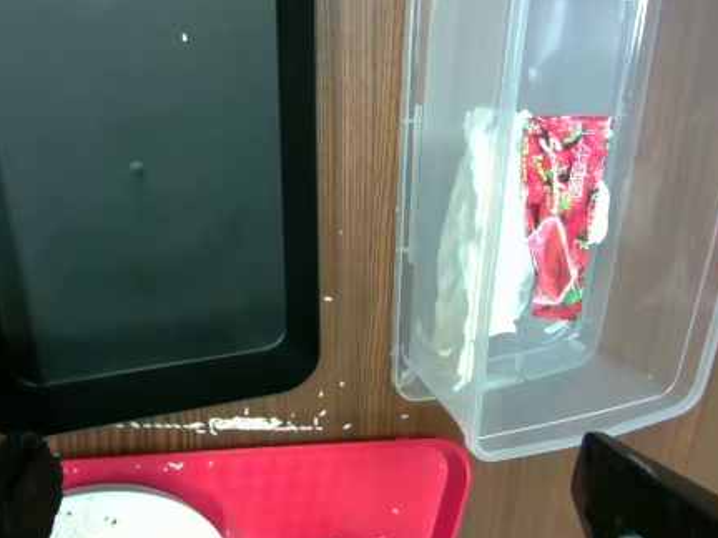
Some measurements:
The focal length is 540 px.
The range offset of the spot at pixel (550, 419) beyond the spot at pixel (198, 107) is 61 millimetres.
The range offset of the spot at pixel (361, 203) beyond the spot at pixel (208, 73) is 62 millimetres.
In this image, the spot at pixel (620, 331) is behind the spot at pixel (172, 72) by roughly 162 millimetres.
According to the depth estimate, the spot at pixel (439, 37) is 331 millimetres from the camera.
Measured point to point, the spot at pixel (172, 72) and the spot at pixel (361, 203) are 138 millimetres apart.
